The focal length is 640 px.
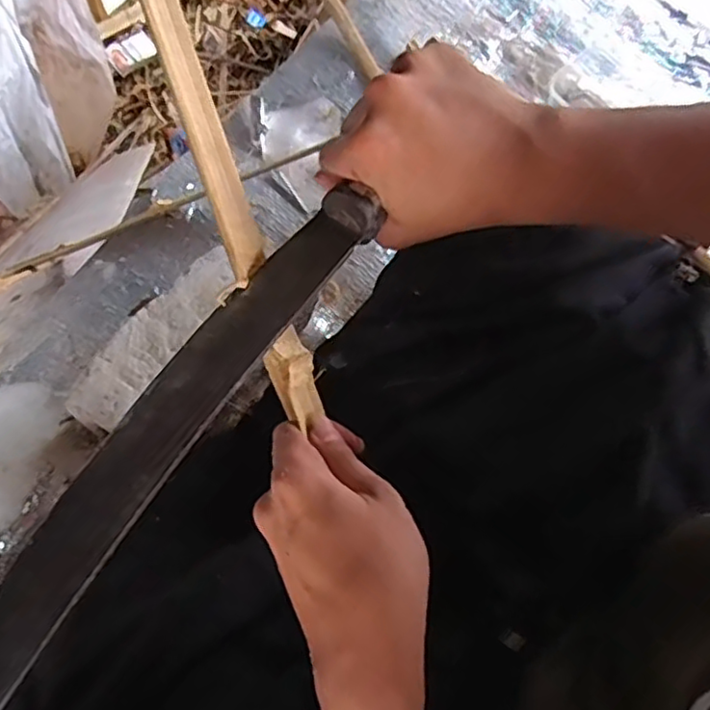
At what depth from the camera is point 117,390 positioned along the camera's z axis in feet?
1.842

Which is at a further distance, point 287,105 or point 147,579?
point 287,105

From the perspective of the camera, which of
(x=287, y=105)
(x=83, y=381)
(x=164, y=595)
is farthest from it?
(x=287, y=105)

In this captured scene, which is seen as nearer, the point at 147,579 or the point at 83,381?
the point at 147,579

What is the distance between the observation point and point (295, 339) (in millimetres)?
341

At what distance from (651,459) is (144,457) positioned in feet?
1.139

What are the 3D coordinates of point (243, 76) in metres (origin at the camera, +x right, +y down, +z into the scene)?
(-0.236, -0.568, 1.357)

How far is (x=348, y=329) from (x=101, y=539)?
1.045 ft

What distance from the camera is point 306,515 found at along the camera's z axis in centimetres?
28.1

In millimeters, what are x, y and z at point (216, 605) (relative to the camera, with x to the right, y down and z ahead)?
(-97, 174, 421)

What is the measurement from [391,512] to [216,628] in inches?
7.82

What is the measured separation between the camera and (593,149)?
1.076 ft

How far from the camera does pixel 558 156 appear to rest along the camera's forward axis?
1.087 ft

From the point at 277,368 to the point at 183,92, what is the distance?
159 mm

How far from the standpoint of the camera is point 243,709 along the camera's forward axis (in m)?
0.378

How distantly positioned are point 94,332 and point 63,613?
0.476 metres

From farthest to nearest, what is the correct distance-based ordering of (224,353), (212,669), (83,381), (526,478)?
1. (83,381)
2. (526,478)
3. (212,669)
4. (224,353)

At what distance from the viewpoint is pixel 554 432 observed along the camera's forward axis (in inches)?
18.78

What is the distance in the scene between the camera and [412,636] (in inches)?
10.36

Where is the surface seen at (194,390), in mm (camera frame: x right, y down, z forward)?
(-78, 18, 300)

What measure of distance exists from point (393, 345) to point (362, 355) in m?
0.030

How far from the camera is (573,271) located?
18.95 inches
